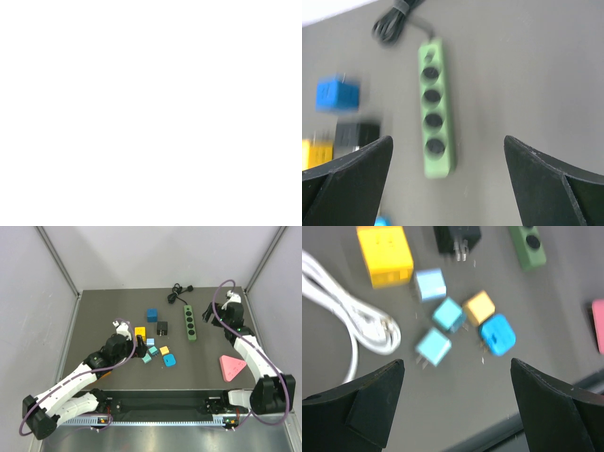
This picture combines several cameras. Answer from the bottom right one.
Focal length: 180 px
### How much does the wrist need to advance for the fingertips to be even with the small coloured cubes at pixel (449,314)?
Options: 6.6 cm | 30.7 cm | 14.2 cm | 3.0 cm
14.2 cm

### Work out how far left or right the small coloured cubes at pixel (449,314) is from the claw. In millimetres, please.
left 12 mm

